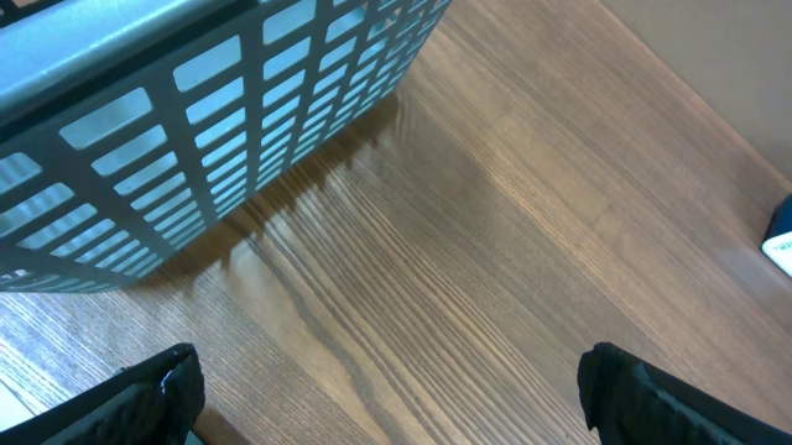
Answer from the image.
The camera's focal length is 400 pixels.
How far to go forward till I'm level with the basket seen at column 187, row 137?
9.8 cm
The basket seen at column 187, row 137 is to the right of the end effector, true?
no
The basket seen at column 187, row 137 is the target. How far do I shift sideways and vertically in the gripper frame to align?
8.9 cm left, 3.0 cm up
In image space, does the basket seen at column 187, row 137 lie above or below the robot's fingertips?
above
